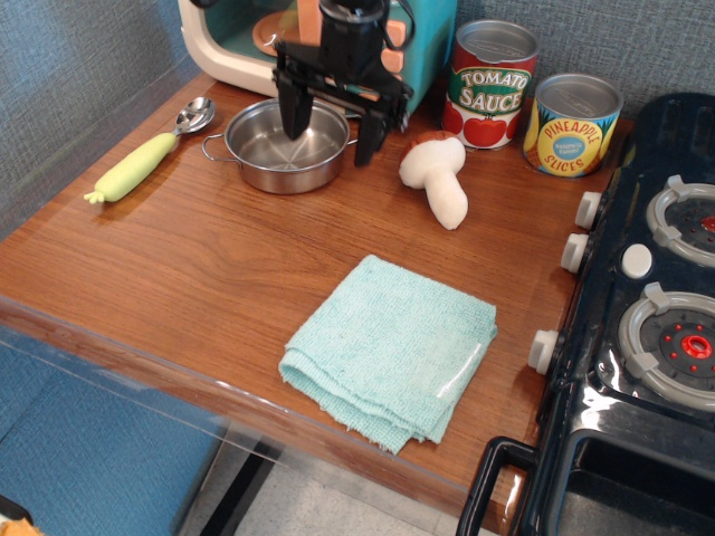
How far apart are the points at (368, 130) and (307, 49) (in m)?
0.07
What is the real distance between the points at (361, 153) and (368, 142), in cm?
1.3
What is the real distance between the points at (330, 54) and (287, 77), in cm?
4.1
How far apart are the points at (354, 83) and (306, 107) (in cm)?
6.4
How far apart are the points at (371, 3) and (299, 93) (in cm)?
8.4
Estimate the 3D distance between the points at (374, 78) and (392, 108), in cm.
2.3
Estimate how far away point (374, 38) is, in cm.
44.6
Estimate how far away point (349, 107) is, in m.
0.47
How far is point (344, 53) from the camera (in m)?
0.43
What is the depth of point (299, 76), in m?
0.47
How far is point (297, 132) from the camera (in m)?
0.50
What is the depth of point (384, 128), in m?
0.46
